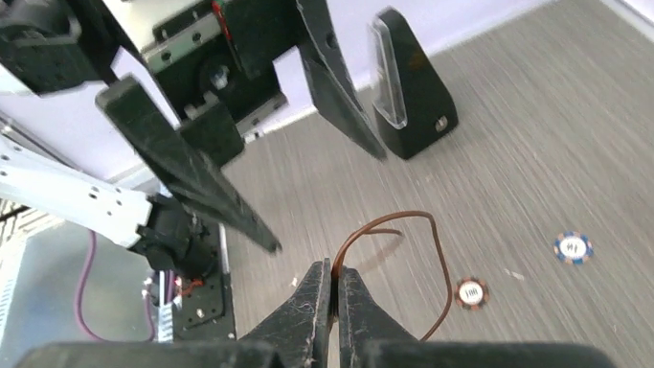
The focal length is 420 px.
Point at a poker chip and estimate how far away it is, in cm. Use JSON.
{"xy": [573, 244], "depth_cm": 48.7}
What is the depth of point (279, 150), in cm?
74.3
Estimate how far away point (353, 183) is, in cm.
64.7
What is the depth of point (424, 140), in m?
0.62
